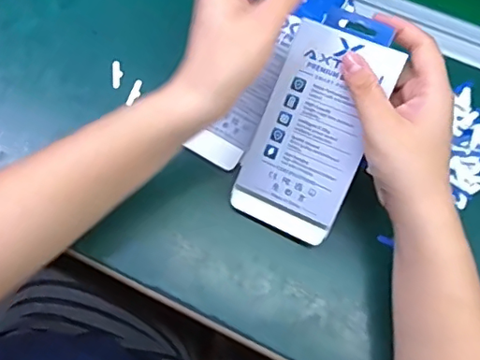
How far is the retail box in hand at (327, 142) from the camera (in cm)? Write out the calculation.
Opposite edges: (366, 17), (271, 227)
Real size ≈ 17.0 cm
Size in pixels = √((366 − 271)² + (227 − 17)²) = 230 px
Focal length ≈ 520 px
Depth = focal length × real size / size in pixels = 520 × 17.0 / 230 = 38.4 cm
